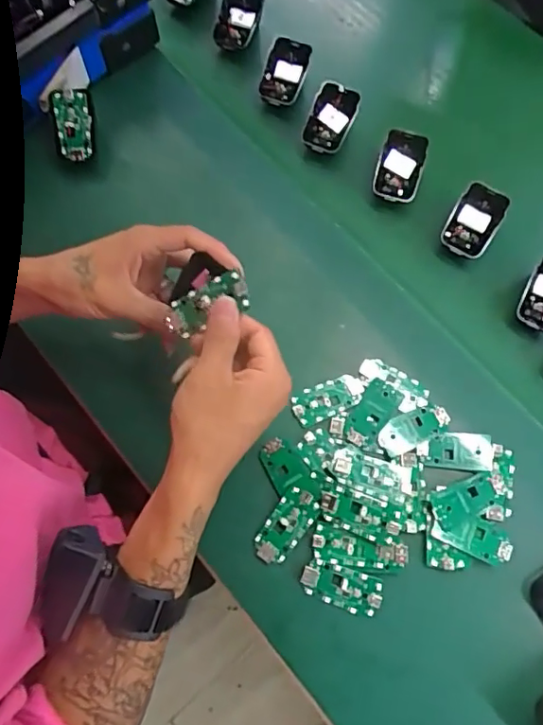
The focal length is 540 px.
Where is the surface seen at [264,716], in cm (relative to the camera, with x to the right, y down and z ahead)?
(-1.4, 67.4, 103.0)

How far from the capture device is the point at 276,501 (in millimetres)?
454

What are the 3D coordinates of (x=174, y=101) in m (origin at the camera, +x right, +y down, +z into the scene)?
(-0.107, -0.287, 0.595)

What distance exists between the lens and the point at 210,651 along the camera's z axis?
1058 millimetres

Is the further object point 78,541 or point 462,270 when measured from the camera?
point 462,270

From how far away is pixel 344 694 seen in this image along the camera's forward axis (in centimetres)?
41.9

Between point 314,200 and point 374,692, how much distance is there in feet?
1.469

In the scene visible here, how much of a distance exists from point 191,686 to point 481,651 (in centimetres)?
79.7

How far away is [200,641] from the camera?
3.485ft

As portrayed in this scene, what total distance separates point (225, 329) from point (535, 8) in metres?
0.584

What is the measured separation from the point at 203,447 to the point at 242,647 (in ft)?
2.881

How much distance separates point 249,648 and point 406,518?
764mm

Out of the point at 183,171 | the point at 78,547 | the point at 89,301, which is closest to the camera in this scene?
the point at 78,547

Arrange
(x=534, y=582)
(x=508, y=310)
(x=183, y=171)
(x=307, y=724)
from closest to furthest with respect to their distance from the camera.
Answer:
1. (x=534, y=582)
2. (x=508, y=310)
3. (x=183, y=171)
4. (x=307, y=724)

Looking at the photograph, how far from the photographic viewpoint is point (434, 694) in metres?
0.424

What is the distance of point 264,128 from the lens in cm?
58.9

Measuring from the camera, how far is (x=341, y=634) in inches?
16.98

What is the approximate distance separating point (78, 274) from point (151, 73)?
32.9 centimetres

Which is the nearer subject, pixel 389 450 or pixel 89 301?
pixel 89 301

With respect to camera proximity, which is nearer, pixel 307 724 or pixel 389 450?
pixel 389 450

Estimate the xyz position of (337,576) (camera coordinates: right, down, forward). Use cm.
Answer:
(5.3, 17.4, 43.8)

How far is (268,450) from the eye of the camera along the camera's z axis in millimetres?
466

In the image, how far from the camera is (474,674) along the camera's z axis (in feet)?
1.407
